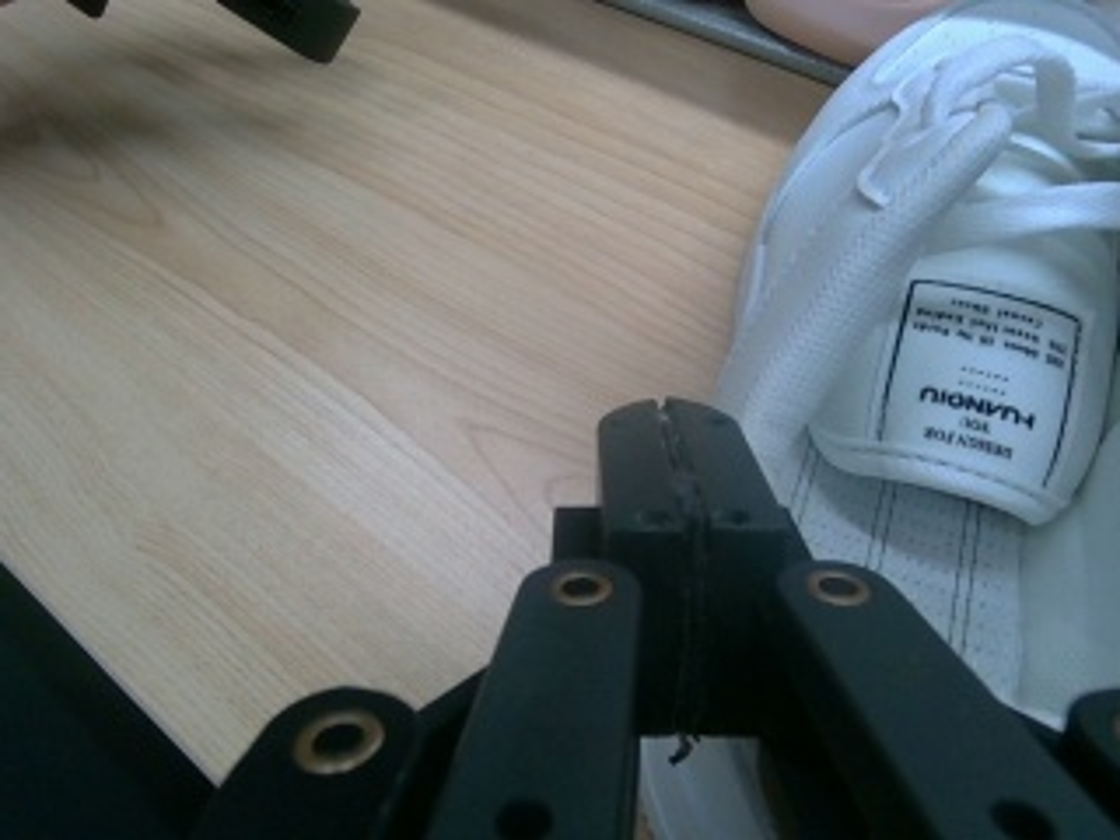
Along the camera's viewing axis, the tongue label is 0.163 metres out.
The span of the tongue label from edge to edge is 0.037 metres.
